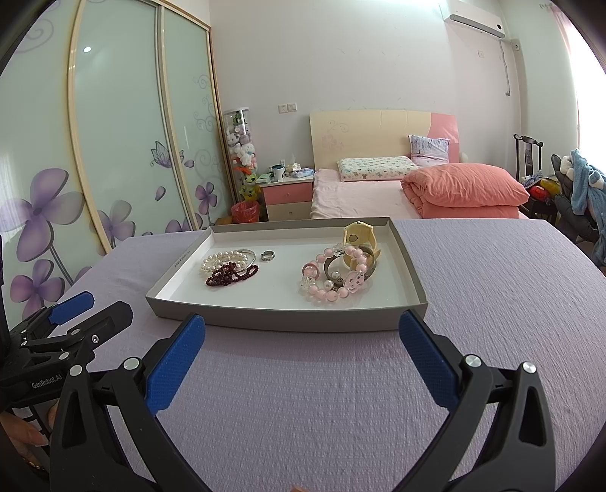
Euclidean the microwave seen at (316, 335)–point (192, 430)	no microwave visible
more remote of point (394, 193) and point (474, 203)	point (394, 193)
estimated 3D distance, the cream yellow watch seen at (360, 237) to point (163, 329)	0.307 m
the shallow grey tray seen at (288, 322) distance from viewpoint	0.218 m
